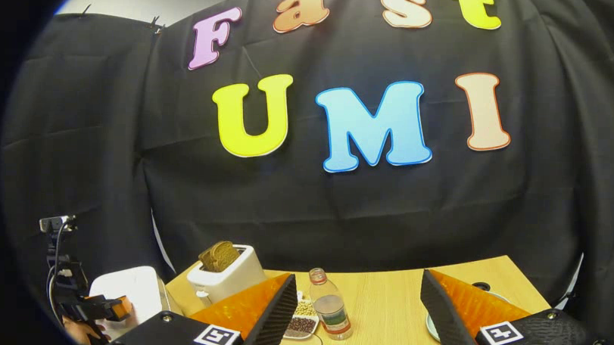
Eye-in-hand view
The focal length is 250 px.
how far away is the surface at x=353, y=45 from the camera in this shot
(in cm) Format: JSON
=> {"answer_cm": 75.4}
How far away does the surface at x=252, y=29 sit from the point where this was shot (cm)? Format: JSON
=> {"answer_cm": 84.9}
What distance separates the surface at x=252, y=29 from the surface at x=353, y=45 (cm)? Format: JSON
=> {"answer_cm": 44.3}
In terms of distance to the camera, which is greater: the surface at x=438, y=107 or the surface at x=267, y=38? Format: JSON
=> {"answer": "surface at x=267, y=38"}
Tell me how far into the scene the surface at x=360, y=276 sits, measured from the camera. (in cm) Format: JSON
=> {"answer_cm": 67.5}
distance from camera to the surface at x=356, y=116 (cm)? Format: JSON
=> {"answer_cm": 76.1}
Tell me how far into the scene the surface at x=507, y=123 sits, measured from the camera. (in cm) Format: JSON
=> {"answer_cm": 59.9}
